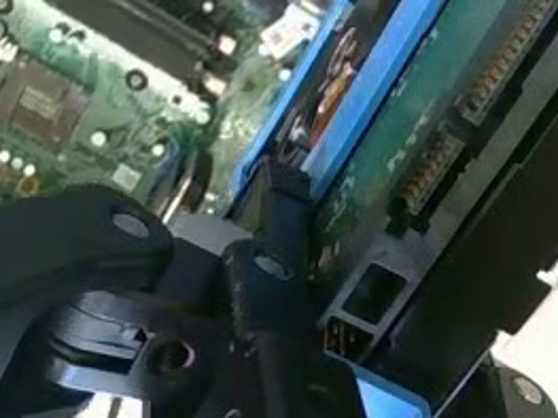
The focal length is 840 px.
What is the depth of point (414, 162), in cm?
11.9
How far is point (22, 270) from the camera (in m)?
0.10
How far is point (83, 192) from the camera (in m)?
0.12
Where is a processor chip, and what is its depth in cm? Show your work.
Position in the image: (39, 102)
Edge pixels: (4, 82), (75, 125)
Apparent size = √((75 − 4)² + (125 − 82)²) = 83 px
Actual size ≈ 4.2 cm
Distance from the camera = focal length × actual size ÷ apparent size = 840 × 4.2 ÷ 83 = 42.5 cm
